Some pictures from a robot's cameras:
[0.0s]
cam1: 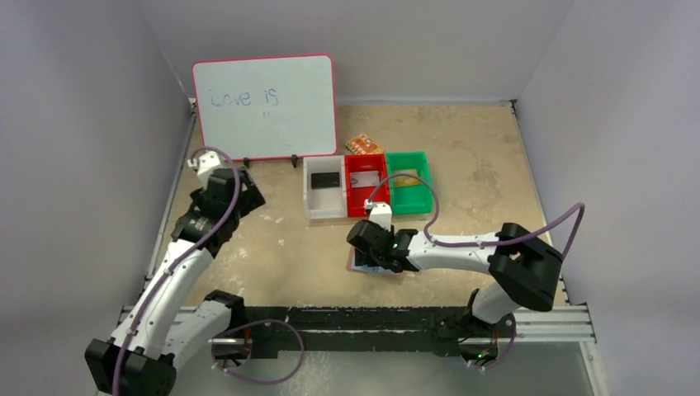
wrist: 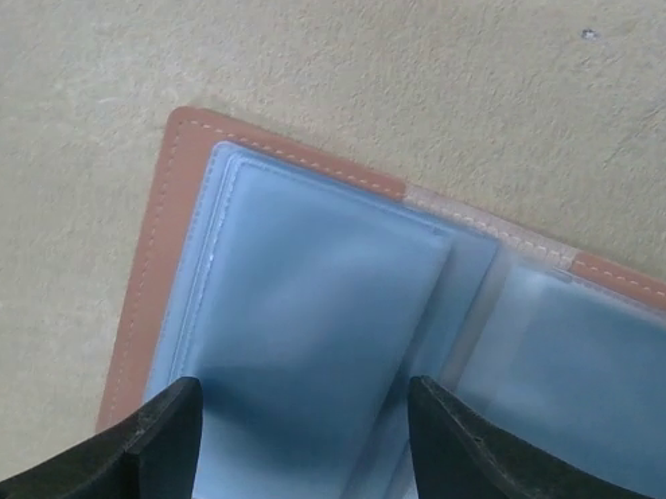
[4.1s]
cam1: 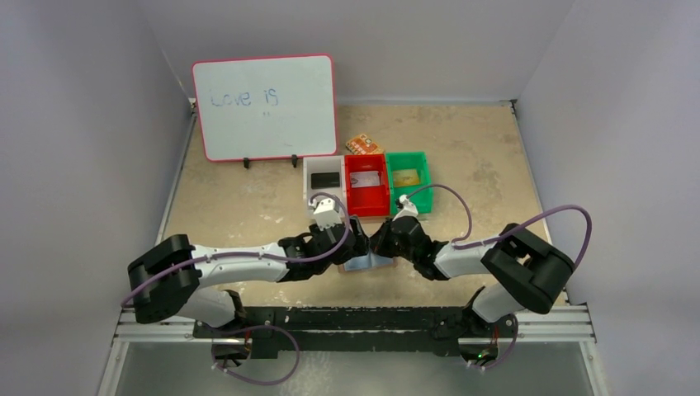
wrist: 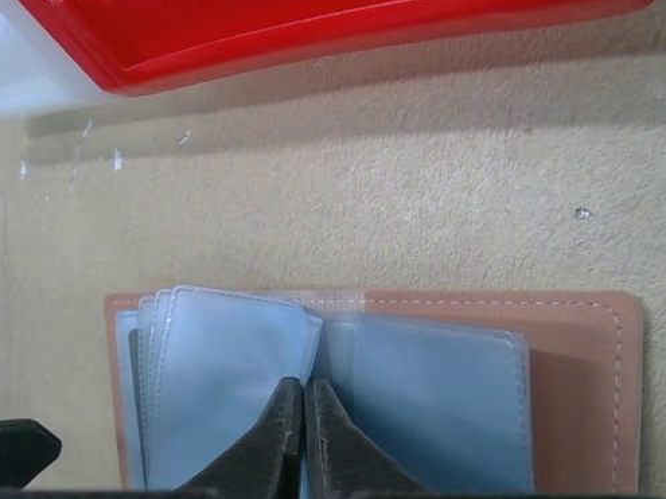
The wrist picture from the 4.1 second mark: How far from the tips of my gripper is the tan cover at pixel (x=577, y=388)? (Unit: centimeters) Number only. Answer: 6.5
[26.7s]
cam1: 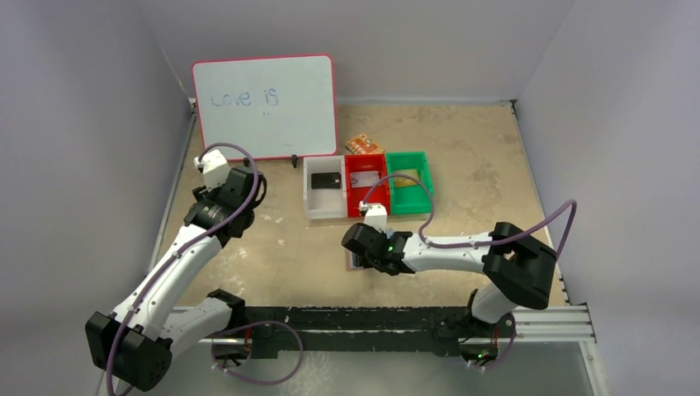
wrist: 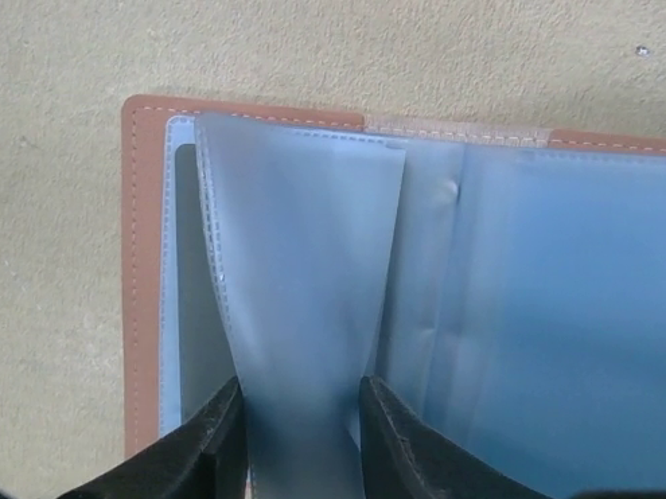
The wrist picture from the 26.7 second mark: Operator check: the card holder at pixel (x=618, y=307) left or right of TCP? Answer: right
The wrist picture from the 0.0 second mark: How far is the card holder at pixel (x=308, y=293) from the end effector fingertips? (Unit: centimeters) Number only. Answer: 2.4
